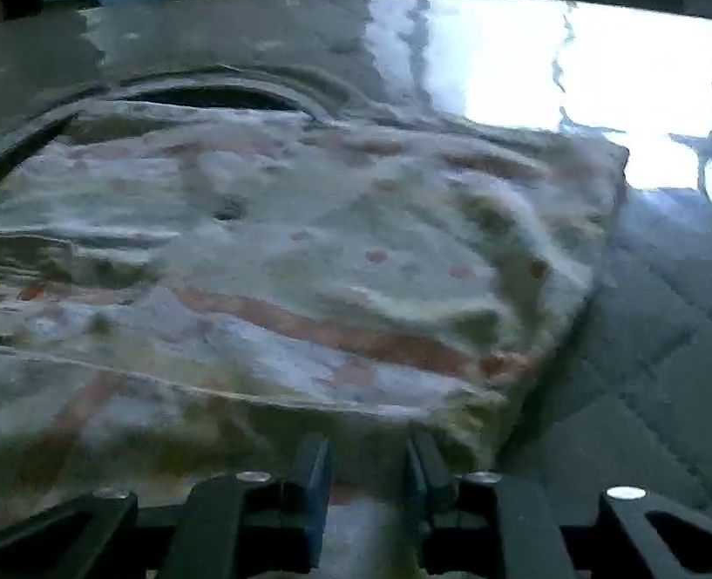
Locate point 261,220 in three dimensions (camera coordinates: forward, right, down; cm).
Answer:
(28.6, -4.2, -3.1)

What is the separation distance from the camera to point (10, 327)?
0.23m

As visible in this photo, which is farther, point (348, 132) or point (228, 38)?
point (228, 38)

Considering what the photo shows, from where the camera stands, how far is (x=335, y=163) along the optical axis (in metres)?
0.32

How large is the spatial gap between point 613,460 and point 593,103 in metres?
0.25

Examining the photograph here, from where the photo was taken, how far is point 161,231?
28.9 cm

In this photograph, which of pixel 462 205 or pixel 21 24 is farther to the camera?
pixel 21 24

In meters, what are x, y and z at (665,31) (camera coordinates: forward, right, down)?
(0.460, 0.253, -0.212)

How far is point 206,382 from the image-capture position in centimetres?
20.7

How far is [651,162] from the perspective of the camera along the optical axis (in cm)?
30.6

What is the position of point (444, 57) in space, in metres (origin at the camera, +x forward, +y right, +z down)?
(0.428, 0.061, -0.161)

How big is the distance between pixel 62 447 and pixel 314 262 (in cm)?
12.2

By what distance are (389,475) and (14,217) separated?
10.20 inches

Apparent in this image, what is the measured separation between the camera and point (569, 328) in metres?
0.22

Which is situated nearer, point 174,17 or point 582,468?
point 582,468

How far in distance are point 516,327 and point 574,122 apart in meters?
0.18

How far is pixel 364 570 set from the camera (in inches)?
6.03

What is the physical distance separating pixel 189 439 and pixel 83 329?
0.08m

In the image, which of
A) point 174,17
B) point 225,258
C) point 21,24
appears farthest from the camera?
point 21,24

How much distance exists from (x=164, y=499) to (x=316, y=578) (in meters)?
0.05

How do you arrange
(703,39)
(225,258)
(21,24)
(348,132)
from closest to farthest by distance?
(225,258), (348,132), (703,39), (21,24)

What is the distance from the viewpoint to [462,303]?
0.749ft

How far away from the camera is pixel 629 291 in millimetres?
235
